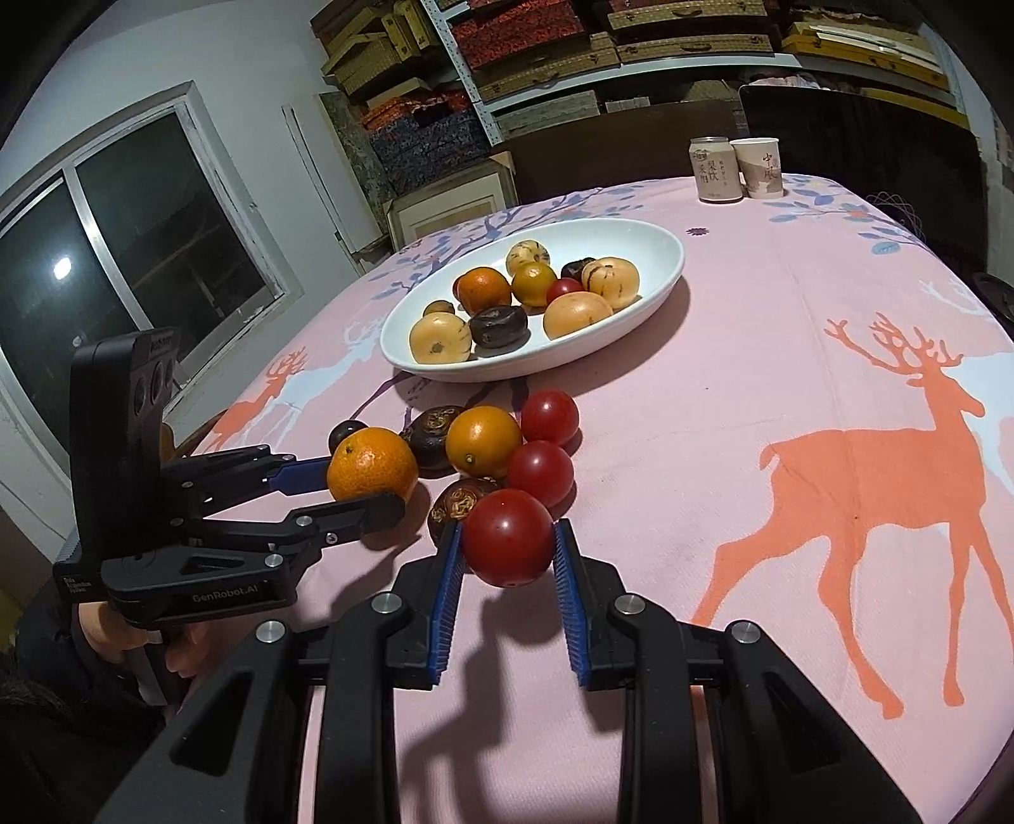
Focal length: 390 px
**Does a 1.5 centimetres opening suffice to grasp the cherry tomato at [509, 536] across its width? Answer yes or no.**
no

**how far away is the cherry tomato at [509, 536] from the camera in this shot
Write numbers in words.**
eleven centimetres

